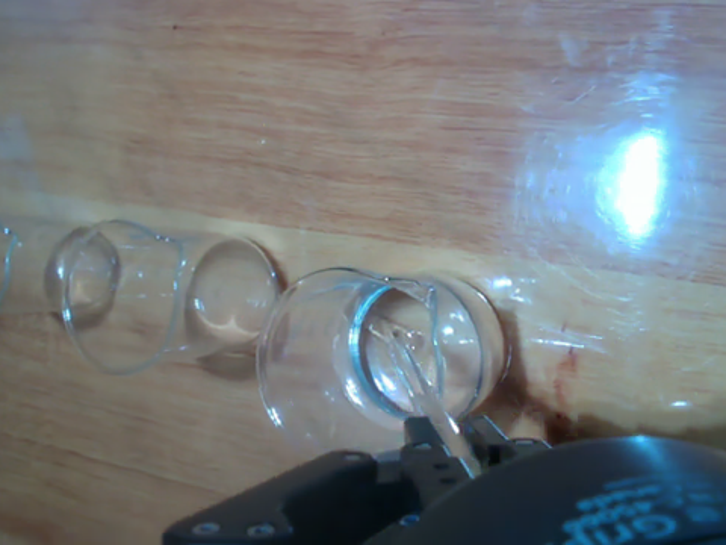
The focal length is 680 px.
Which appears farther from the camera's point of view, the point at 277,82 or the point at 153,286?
the point at 153,286

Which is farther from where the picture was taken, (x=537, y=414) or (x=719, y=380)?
(x=537, y=414)

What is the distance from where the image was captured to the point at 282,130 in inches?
16.65

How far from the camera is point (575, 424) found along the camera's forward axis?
0.351 meters

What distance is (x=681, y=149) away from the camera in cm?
32.9

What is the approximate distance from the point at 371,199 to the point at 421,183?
3.2 cm

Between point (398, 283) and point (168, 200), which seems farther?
point (168, 200)

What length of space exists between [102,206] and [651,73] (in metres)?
0.364

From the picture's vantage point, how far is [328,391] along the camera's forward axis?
1.302ft

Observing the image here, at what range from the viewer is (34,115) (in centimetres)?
51.8

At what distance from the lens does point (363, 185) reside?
0.399 m

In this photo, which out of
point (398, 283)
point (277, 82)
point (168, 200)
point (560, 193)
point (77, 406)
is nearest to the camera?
point (560, 193)

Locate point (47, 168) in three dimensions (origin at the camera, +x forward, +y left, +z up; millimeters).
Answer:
(512, 239, 79)

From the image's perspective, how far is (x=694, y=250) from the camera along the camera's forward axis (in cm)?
32.7

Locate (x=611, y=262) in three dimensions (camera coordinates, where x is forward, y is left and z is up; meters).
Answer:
(0.342, -0.122, 0.005)

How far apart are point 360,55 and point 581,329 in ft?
0.646

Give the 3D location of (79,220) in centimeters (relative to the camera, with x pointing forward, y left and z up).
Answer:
(49.9, 21.0, 3.9)

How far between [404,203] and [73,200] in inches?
10.40

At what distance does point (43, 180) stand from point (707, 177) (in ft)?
1.463

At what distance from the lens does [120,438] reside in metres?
0.483

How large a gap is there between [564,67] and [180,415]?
320 millimetres

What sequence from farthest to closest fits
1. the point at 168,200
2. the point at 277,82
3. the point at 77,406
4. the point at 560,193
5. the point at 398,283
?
the point at 77,406, the point at 168,200, the point at 277,82, the point at 398,283, the point at 560,193

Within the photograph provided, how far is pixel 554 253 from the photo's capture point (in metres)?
0.354
